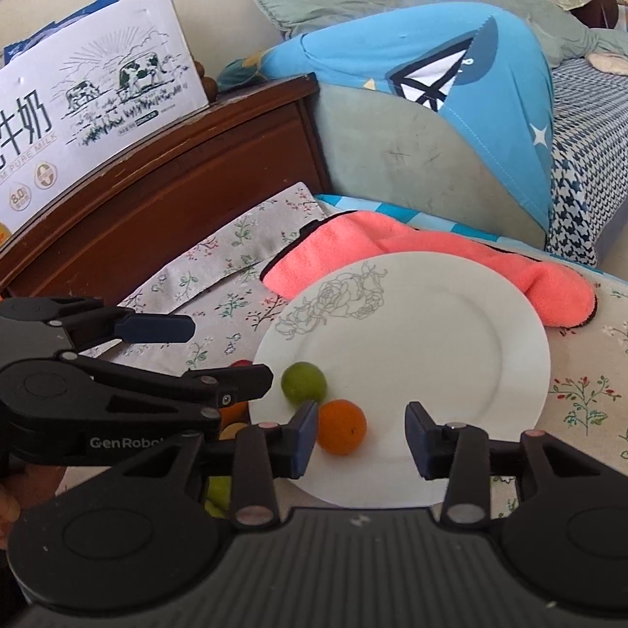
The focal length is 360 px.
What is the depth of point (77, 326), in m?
0.149
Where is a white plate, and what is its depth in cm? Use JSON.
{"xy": [435, 330], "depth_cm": 25.3}
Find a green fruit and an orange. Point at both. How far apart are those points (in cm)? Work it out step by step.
Green fruit: pixel (304, 382), depth: about 21.9 cm
Orange: pixel (341, 419), depth: about 19.9 cm
Difference in the image plane: about 3.0 cm
Depth difference = 21.9 - 19.9 = 2.0 cm
Straight-line distance = sqrt(difference in the image plane^2 + depth difference^2) = sqrt(3.0^2 + 2.0^2) = 3.6 cm
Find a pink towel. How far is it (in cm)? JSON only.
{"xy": [558, 293], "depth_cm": 23.0}
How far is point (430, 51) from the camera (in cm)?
25.7
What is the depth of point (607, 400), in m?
0.191
